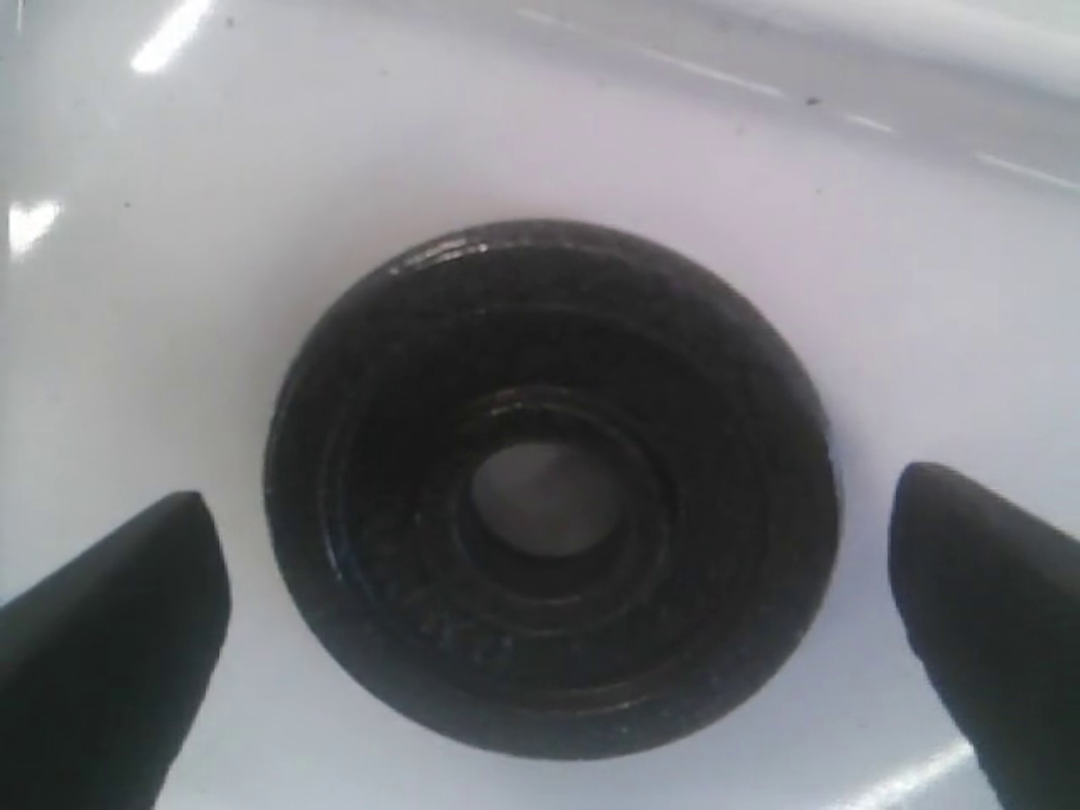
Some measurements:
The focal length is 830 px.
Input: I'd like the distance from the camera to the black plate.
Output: 13.8 centimeters.
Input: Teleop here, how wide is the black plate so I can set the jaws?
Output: 8.8 centimeters.
